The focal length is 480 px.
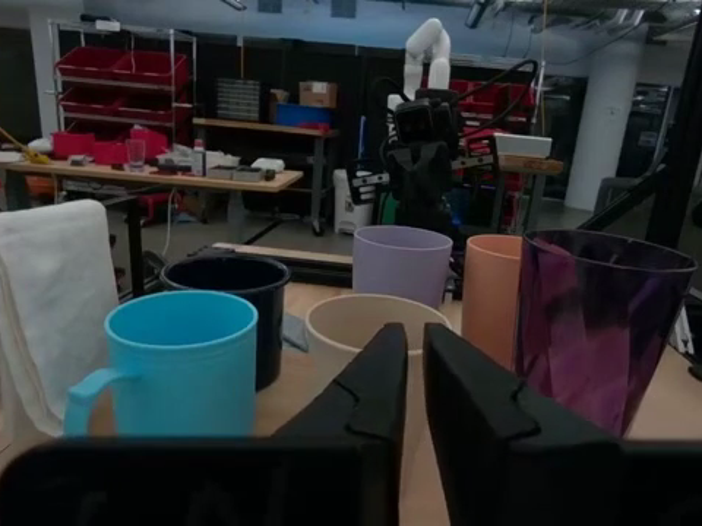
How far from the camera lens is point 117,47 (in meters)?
5.356

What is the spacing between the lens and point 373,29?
5114mm

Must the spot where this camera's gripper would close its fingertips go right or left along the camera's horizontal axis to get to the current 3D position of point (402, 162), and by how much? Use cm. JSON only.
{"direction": "right", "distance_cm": 4.5}

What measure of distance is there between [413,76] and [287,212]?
3.297m

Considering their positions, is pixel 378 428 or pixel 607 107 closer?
pixel 378 428

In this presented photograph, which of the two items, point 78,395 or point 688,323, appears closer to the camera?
point 78,395

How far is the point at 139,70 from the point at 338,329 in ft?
19.089

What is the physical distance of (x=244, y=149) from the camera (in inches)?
210.43

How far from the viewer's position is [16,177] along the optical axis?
2.786 m

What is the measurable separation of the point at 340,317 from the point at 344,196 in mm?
5030

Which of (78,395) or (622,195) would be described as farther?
(622,195)

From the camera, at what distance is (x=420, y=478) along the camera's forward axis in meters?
0.310

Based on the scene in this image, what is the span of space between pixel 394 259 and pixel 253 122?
16.629 ft

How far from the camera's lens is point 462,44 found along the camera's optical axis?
5222 mm

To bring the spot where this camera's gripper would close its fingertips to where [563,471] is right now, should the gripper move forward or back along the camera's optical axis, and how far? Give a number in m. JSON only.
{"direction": "back", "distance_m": 0.064}

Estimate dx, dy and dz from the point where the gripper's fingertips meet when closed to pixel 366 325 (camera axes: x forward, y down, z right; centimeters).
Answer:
(19.6, 2.0, -0.6)

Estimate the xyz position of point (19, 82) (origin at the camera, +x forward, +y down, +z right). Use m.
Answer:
(5.132, -1.889, -3.456)

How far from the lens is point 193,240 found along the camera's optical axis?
4170 millimetres

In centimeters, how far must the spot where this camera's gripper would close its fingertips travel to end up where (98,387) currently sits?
19.8

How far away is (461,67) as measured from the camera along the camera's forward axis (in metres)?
5.060

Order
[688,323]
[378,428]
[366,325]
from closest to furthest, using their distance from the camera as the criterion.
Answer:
1. [378,428]
2. [366,325]
3. [688,323]

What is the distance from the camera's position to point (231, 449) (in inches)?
1.43

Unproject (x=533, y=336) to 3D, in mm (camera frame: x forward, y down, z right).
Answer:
(269, 43, 106)

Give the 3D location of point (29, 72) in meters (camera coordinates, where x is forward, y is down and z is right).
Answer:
(5.225, -2.035, -3.414)

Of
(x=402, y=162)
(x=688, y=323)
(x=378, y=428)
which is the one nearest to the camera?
(x=378, y=428)

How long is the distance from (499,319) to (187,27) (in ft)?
19.295

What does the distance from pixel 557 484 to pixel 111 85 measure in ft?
20.108
